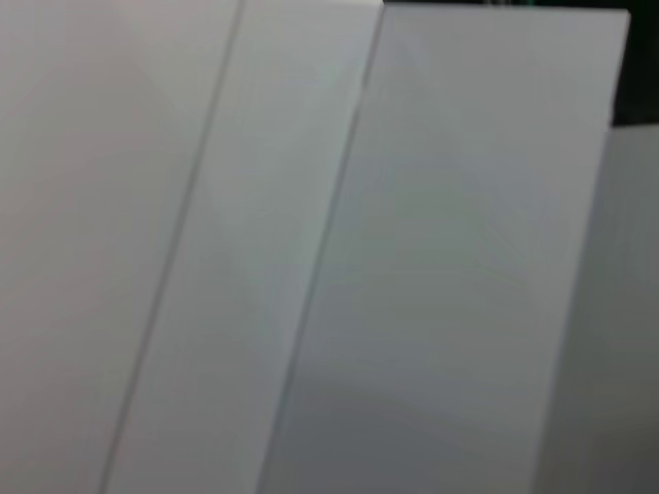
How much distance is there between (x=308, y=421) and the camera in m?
0.94

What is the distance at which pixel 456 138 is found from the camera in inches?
35.94

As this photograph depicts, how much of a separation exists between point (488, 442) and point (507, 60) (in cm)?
54.3

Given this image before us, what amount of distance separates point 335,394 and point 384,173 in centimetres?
33.8

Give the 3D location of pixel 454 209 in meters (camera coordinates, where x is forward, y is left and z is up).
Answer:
(0.911, -0.191, 0.059)

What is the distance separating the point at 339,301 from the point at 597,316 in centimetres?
52.1

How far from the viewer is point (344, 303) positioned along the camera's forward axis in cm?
93.7

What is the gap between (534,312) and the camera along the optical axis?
886mm

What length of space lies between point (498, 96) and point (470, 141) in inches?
2.93

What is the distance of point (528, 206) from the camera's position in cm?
89.1

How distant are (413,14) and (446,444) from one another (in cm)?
62.9

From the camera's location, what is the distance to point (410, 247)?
3.027ft

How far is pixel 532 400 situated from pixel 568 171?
32.6 cm

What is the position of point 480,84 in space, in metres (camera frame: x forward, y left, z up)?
(0.907, -0.227, 0.238)

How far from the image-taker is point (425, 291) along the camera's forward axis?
0.92 m

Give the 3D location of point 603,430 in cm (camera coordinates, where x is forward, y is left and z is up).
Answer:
(111.3, -49.4, -31.9)

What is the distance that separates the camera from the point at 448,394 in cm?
90.3

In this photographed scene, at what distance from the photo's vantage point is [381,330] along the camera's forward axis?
3.037 feet
